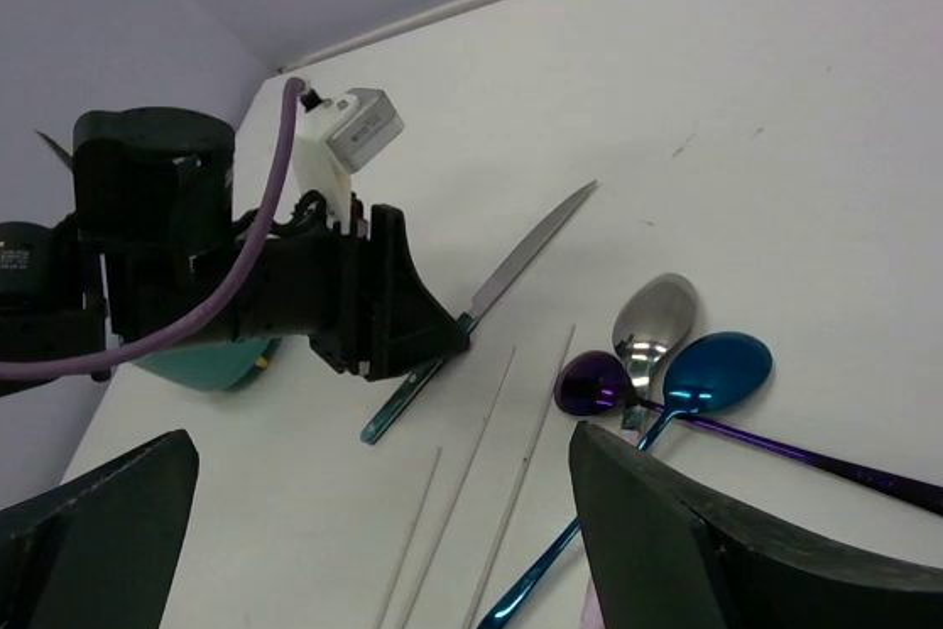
Which side of the frame, left or right, is free of the silver spoon near <656, 320>?
(a) left (b) right
Answer: (a)
If the gripper must move toward the silver spoon near <656, 320>, should it shift right or left in the camera image?
(a) left (b) right
Answer: (b)
Would it be wrong to say the blue spoon near <719, 367> is in the right half of the picture?
(a) yes (b) no
Answer: (b)
